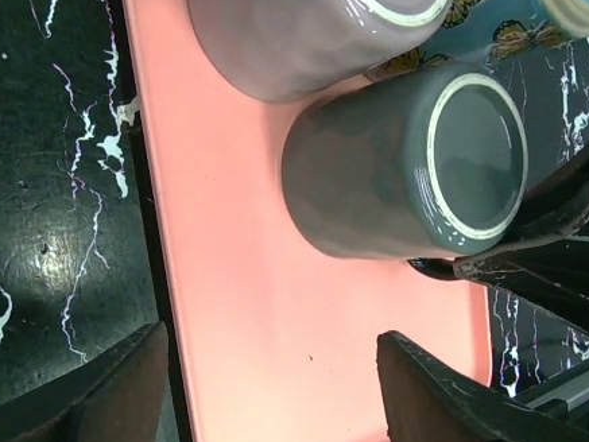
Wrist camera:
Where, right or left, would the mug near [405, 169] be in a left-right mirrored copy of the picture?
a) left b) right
a
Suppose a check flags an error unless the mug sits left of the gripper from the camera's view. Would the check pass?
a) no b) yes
a
